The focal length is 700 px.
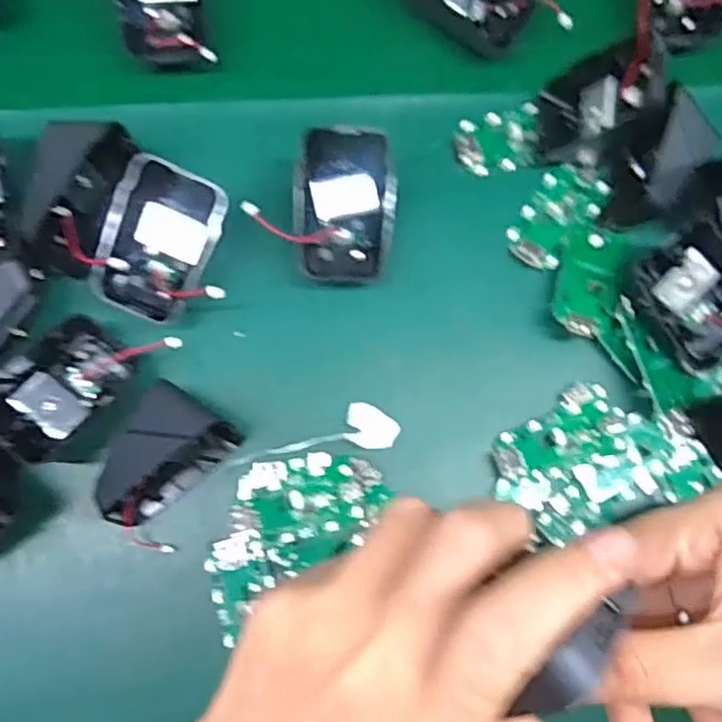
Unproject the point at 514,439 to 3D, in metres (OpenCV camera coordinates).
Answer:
(0.079, 0.041, 0.352)

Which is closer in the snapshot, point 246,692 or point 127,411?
point 246,692

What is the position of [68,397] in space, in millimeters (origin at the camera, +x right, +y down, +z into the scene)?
(-138, 18, 335)

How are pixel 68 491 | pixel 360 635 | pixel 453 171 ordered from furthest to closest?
pixel 453 171
pixel 68 491
pixel 360 635

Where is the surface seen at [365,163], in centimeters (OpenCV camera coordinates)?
(0.2, -9.3, 35.0)

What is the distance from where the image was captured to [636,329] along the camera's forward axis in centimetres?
35.9

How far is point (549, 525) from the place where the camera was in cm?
33.6

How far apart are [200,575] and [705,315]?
28.8 cm

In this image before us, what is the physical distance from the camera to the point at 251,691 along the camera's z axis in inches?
7.03

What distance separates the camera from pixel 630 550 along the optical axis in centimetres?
15.9

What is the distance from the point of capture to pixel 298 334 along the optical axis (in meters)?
0.367

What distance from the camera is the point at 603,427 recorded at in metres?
0.347

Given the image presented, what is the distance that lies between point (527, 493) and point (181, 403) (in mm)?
173

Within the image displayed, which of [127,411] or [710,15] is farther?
[710,15]

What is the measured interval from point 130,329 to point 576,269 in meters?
0.229

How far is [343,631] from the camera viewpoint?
6.59 inches

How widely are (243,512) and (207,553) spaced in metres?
0.028

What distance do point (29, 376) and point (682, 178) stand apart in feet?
1.083

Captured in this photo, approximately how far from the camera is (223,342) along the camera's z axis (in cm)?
35.9

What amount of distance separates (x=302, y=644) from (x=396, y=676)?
2.9 cm

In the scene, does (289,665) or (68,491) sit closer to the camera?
(289,665)

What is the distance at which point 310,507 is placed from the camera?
13.15 inches

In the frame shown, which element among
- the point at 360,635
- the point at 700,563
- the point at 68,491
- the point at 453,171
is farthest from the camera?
the point at 453,171
